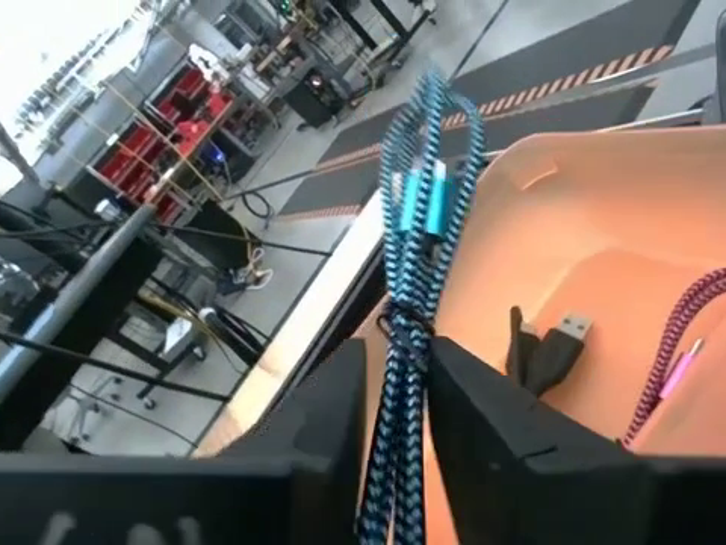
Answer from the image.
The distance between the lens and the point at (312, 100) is 406 cm.
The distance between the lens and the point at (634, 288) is 21 cm.
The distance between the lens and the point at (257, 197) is 402 cm.
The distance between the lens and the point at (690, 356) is 17 cm.
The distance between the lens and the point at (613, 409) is 18 cm.
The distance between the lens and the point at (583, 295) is 22 cm.
